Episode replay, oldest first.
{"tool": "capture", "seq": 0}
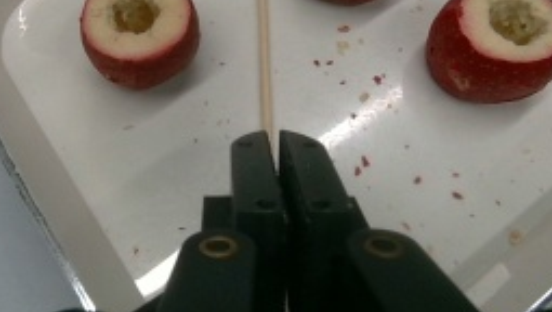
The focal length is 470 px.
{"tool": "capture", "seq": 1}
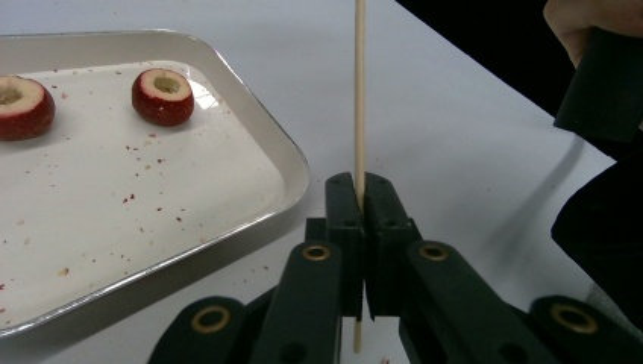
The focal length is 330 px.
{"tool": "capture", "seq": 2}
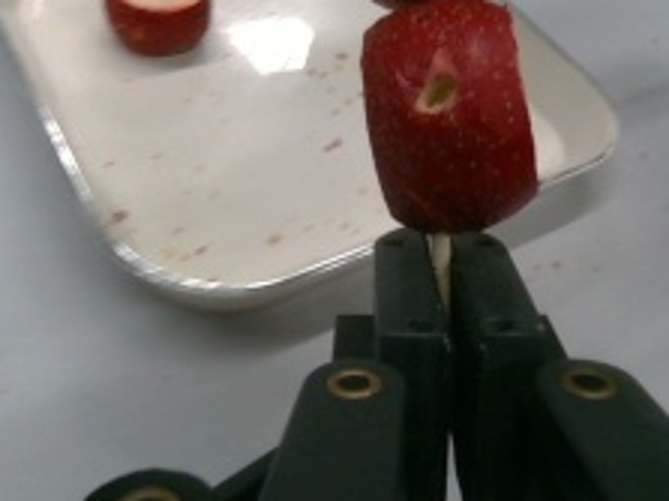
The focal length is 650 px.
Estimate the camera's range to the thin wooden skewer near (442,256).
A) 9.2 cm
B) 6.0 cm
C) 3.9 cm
A
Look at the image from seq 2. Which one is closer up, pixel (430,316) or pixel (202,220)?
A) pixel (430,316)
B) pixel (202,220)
A
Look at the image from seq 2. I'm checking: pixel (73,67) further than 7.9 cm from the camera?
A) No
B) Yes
B
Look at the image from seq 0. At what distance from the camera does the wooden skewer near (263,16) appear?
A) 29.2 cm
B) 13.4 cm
B
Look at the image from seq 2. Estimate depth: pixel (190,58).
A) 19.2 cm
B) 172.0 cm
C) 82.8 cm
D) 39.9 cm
A
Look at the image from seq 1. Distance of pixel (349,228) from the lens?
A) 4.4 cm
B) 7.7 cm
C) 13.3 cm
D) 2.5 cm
B
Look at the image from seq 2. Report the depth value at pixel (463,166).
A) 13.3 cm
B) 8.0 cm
B
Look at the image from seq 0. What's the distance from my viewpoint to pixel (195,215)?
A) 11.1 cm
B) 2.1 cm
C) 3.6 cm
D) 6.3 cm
A
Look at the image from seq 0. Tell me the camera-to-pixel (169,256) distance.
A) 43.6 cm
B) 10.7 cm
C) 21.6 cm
B
